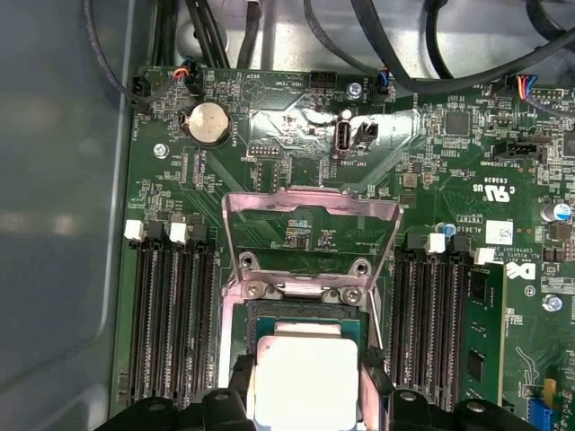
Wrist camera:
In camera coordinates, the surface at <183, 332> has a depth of 17 cm.
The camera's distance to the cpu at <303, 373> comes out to 15 cm.
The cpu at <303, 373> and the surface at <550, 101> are 18 cm apart.
